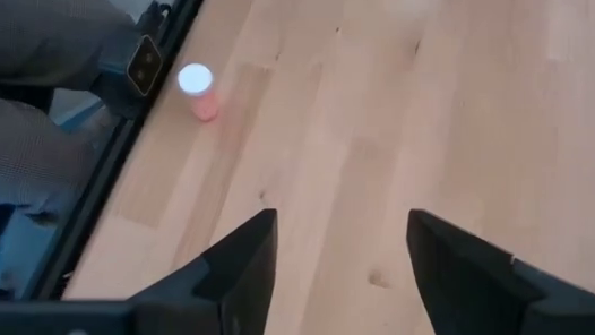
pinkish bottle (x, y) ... (196,89)
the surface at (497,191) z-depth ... 35.0 cm.
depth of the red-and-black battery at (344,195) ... Not in view.
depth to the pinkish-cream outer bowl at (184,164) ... No pinkish-cream outer bowl in this image.
